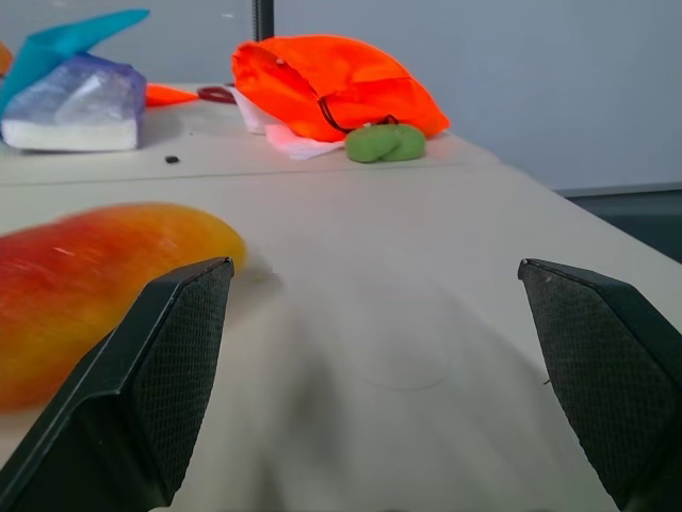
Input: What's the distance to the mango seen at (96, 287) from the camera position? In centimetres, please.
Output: That's 12.8 cm.
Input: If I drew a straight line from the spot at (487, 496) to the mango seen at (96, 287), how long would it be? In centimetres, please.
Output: Looks like 12.8 cm.
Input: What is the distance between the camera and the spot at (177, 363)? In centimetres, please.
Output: Depth: 6.9 cm.
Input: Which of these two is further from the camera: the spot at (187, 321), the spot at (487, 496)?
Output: The spot at (487, 496) is further.
